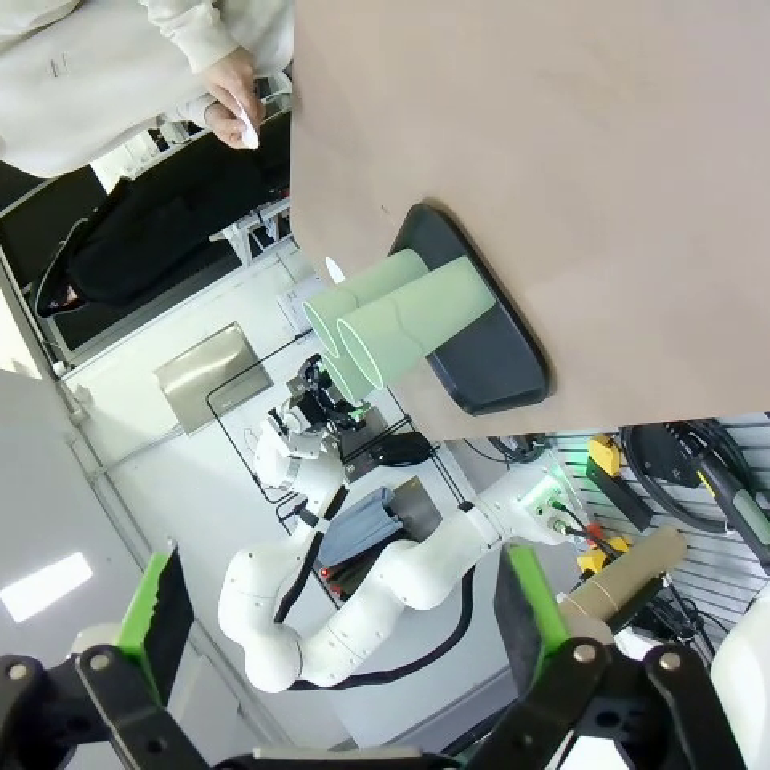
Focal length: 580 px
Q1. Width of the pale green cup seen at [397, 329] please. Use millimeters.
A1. Somewhere near 72 millimeters.

